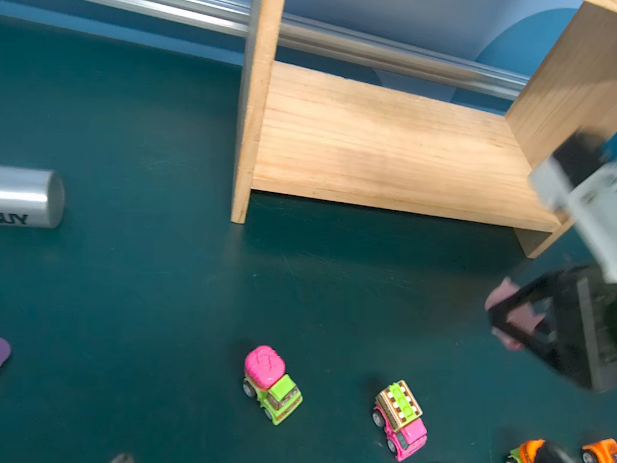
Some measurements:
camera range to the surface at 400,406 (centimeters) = 31
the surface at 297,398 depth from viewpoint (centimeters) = 31
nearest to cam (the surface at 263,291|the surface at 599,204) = surface at 599,204
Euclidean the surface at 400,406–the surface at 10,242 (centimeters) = 35
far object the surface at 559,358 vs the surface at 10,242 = surface at 10,242
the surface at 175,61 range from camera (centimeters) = 55
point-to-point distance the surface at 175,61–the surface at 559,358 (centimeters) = 54
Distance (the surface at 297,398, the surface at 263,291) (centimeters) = 10
